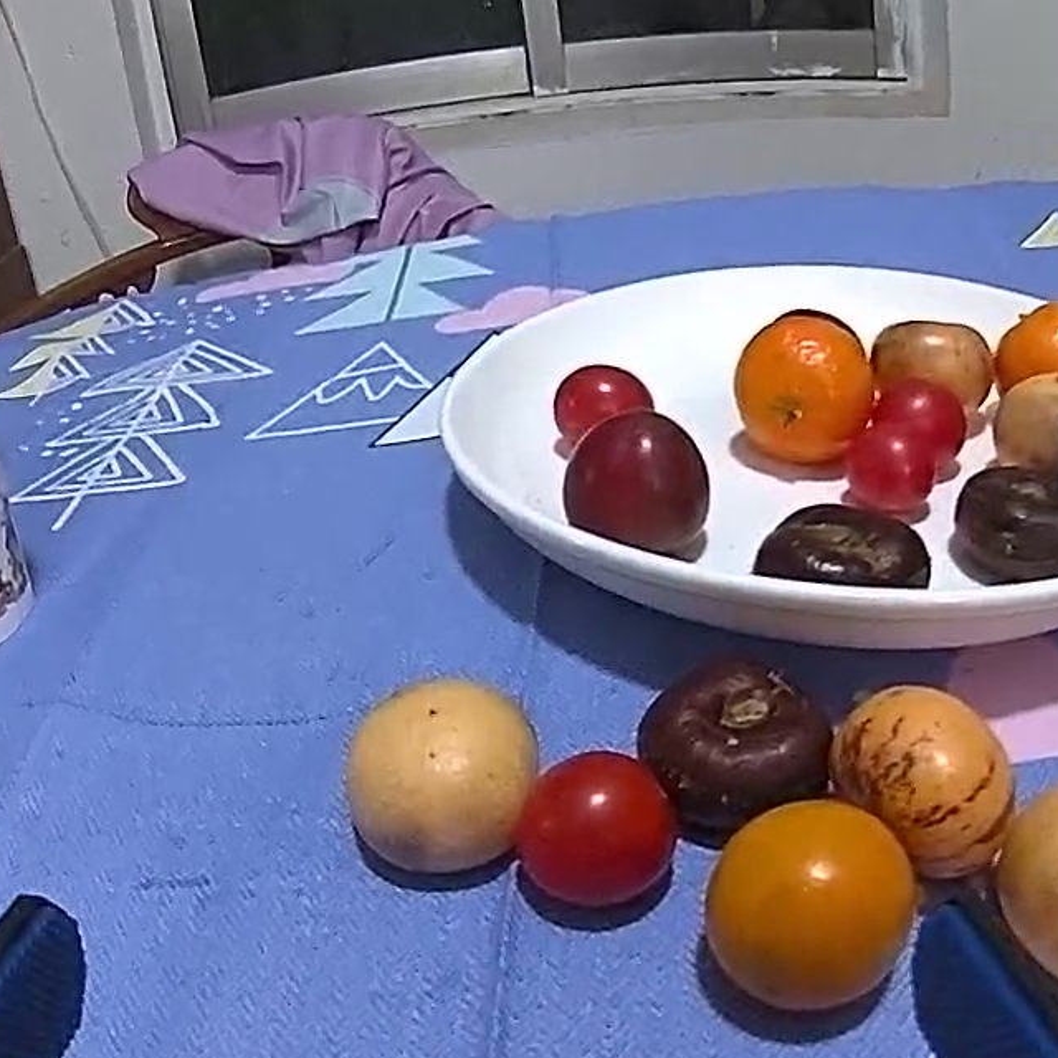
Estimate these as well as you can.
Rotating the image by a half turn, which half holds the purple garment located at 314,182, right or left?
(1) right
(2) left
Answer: (1)
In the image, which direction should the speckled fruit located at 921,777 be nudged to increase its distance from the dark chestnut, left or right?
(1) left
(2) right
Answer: (2)
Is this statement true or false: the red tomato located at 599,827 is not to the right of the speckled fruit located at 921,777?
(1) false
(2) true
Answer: (2)
